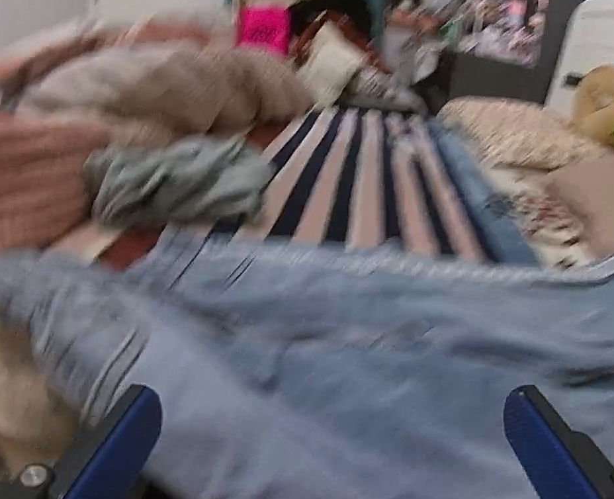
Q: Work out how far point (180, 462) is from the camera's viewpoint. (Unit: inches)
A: 5.3
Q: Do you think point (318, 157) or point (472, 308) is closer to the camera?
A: point (472, 308)
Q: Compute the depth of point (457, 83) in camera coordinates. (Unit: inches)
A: 53.6
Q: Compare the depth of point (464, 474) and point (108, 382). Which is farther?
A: point (464, 474)
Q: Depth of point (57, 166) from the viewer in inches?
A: 17.5
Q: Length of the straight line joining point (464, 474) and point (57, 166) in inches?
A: 21.1
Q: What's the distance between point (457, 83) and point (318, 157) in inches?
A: 34.5
